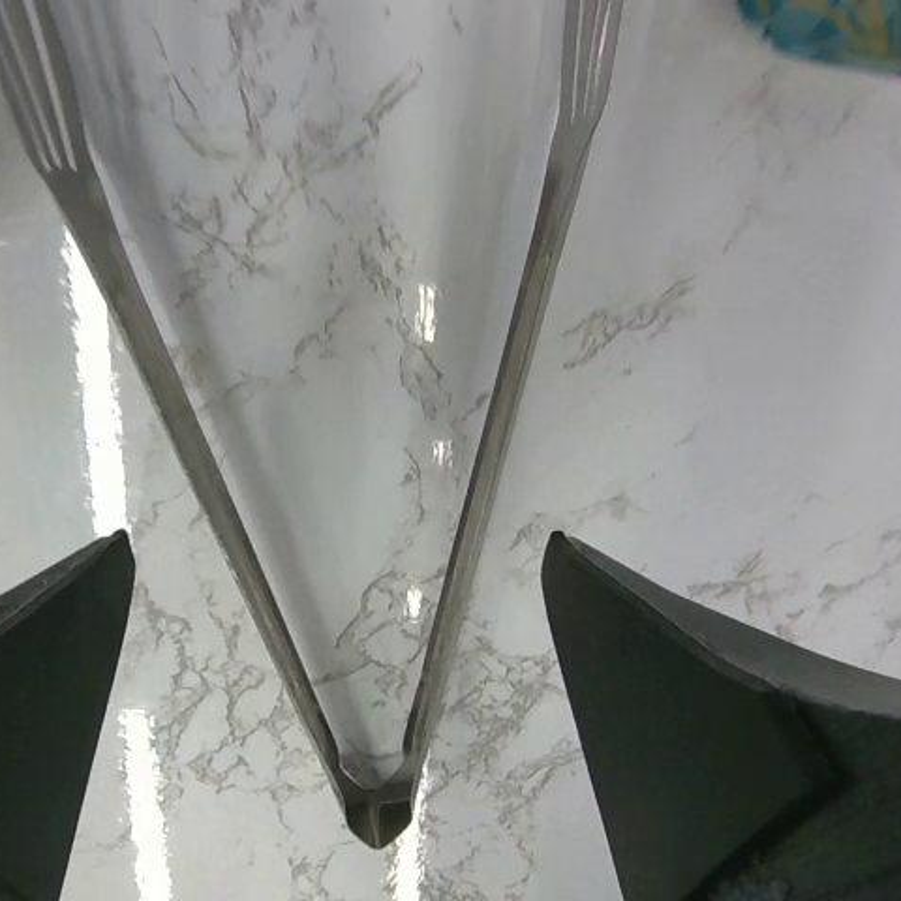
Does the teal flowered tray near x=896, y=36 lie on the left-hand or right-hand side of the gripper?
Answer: right
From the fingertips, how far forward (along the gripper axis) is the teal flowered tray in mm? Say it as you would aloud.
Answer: one hundred eight millimetres
